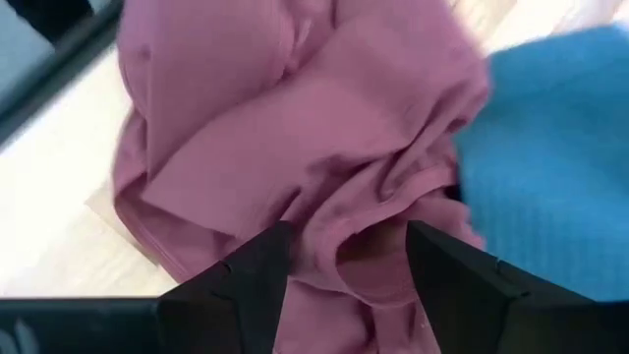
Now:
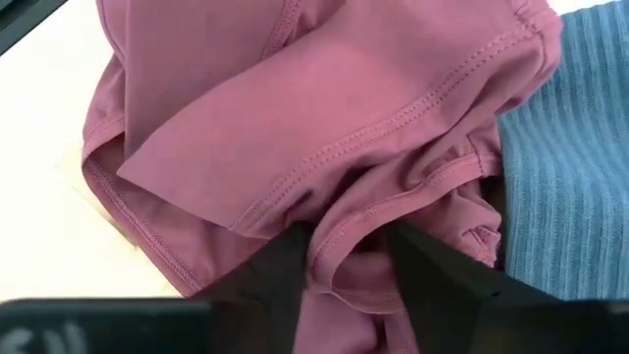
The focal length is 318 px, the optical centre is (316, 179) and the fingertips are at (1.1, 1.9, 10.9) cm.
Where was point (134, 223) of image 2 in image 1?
[154, 244]
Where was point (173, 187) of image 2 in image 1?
[185, 203]
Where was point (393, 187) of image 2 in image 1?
[371, 197]
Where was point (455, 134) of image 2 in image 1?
[416, 148]
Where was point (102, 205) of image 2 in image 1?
[131, 233]
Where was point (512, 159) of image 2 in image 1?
[470, 170]
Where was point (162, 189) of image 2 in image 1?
[177, 206]
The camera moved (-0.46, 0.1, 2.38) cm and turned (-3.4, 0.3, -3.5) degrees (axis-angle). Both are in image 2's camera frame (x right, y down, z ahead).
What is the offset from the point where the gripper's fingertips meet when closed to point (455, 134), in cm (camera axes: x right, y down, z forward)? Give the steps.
Same point in image 1: (416, 148)
Lens distortion: small
Without the rotation = (416, 148) rotated by (3.4, -0.3, 3.5) degrees = (417, 135)
Shift in x = 417 - 455 = -38 px
Pixels from centre = 417 - 316 = 101 px
Depth = (focal length * move right - pixels from centre * move ahead) / shift = (318 * (-0.46) - 101 * 2.38) / (-38) = (-146.28 - 240.38) / (-38) = -386.66 / (-38) = 10.2 cm
Right of the camera = (x - centre x) * depth / focal length = (455 - 316) * 10.2 / 318 = 4.5 cm
Down from the camera = (y - centre y) * depth / focal length = (134 - 179) * 10.2 / 318 = -1.4 cm
From the fingertips = (right, down, depth) - fingertips = (4.5, -1.4, 10.2) - (1.1, 1.9, 10.9) = (3.4, -3.3, -0.7) cm
Between the fingers? no
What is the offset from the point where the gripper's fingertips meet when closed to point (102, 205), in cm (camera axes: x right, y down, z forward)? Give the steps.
Same point in image 1: (131, 233)
Lens distortion: small
Without the rotation = (131, 233) rotated by (3.4, -0.3, 3.5) degrees = (128, 203)
Shift in x = 128 - 102 = 26 px
Pixels from centre = 128 - 316 = -188 px
Depth = (focal length * move right - pixels from centre * move ahead) / shift = (318 * (-0.46) - (-188) * 2.38) / 26 = (-146.28 - (-447.44)) / 26 = 301.16 / 26 = 11.6 cm
Right of the camera = (x - centre x) * depth / focal length = (102 - 316) * 11.6 / 318 = -7.8 cm
Down from the camera = (y - centre y) * depth / focal length = (205 - 179) * 11.6 / 318 = 0.9 cm
From the fingertips = (right, down, depth) - fingertips = (-7.8, 0.9, 11.6) - (1.1, 1.9, 10.9) = (-8.9, -1.0, 0.7) cm
Between the fingers? no
